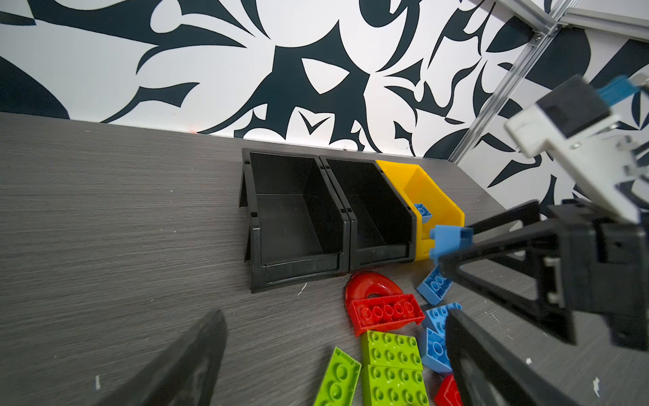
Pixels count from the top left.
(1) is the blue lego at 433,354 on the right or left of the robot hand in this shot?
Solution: right
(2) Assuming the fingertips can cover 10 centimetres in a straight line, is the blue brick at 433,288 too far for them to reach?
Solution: yes
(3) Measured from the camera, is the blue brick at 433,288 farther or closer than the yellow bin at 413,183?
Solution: closer
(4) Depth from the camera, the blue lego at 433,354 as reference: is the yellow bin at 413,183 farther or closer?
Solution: farther
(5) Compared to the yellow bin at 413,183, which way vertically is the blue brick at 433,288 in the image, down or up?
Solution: down
